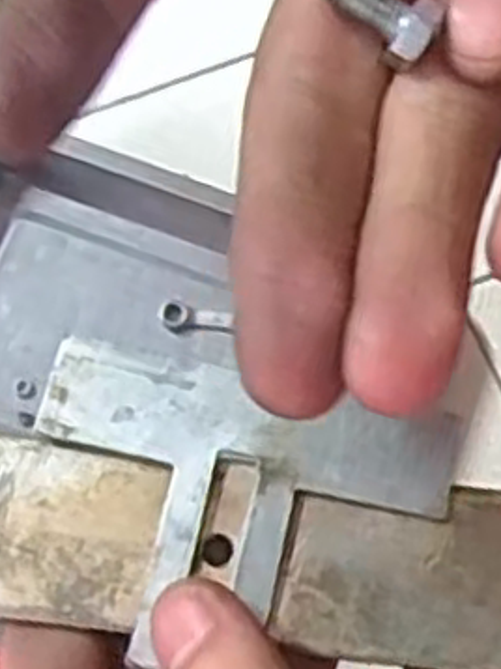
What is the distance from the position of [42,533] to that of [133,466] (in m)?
0.018

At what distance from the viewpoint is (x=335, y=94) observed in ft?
0.510

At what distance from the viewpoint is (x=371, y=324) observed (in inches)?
5.39

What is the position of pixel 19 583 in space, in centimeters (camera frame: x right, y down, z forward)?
(-3.7, 4.0, 19.8)

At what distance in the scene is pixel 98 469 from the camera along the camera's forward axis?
20.4 cm

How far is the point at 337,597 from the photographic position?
7.61 inches

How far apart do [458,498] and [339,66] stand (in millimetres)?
79

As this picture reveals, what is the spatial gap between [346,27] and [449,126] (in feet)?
0.065

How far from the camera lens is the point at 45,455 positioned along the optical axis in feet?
0.674

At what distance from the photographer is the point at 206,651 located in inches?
6.93

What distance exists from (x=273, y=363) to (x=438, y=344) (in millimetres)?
19

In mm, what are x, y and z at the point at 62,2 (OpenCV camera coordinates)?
(-23, -41, 147)

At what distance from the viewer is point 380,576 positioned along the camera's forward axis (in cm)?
19.4

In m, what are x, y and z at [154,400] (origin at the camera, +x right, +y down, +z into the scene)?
(-0.016, 0.011, 0.204)

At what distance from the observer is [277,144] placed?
151 millimetres

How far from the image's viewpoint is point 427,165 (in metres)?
0.150
